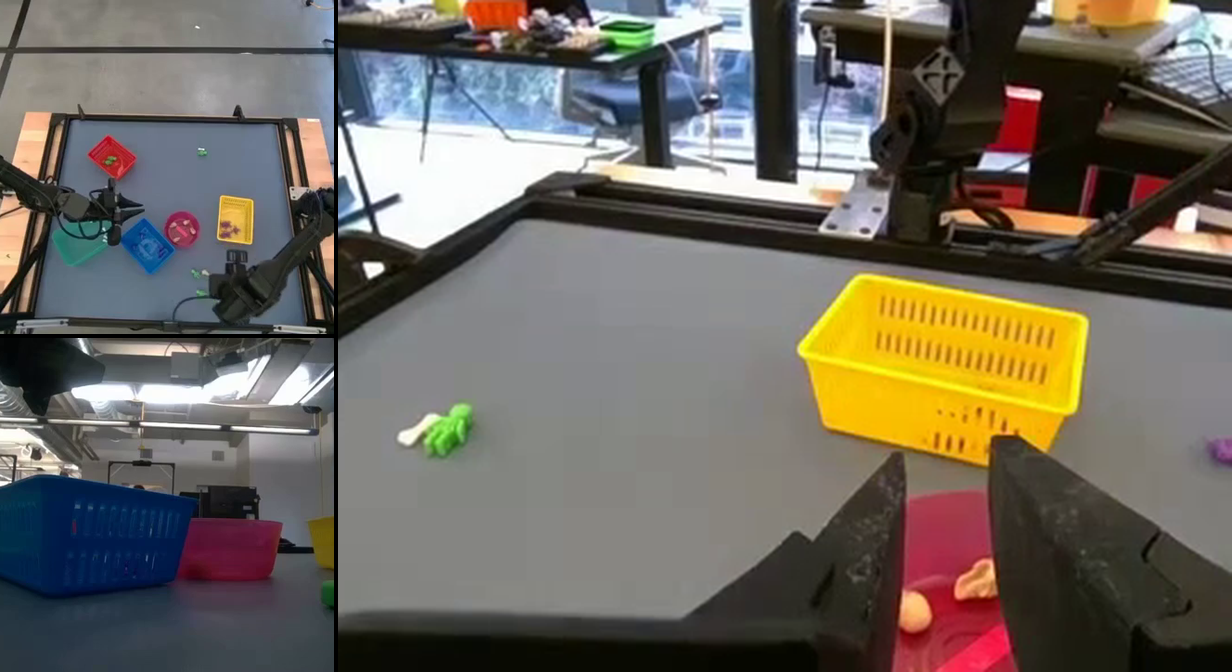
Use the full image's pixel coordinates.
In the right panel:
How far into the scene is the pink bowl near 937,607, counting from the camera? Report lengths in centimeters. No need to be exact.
32 centimeters

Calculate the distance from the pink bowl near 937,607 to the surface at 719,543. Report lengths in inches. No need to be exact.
4 inches

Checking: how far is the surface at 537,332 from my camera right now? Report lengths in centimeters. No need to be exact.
54 centimeters

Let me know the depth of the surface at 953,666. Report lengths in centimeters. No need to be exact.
30 centimeters

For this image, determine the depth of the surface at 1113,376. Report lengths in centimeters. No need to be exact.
49 centimeters

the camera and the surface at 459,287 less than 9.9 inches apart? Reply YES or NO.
NO

